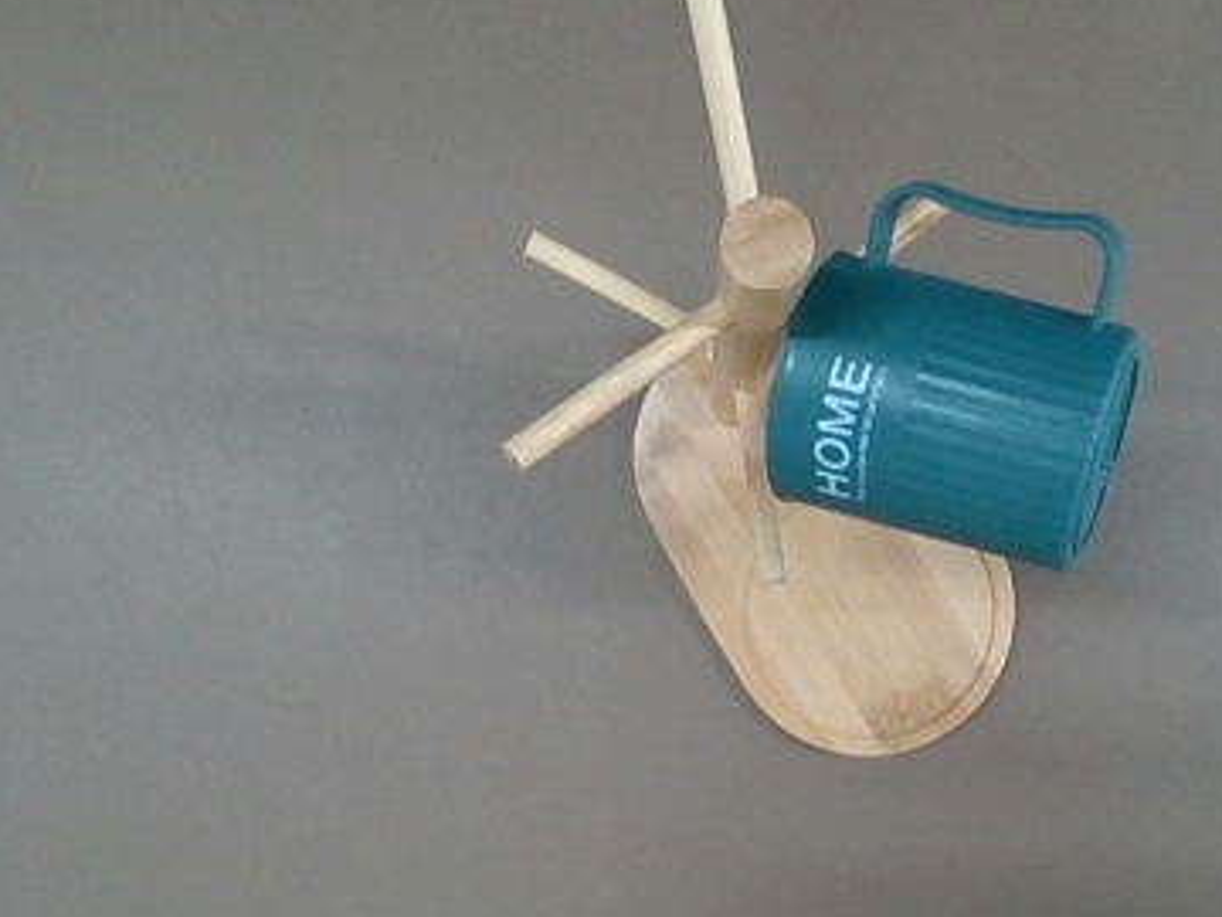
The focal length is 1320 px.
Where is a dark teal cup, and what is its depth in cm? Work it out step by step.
Position in the image: (938, 405)
Edge pixels: (794, 319), (1129, 405)
Span in the image = √((1129 - 794)² + (405 - 319)²) = 346 px
Real span ≈ 9.2 cm
Distance = focal length · real span / span in the image = 1320 · 9.2 / 346 = 35.1 cm
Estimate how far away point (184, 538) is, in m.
0.610
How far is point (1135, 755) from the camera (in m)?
0.641
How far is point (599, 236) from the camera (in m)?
0.617
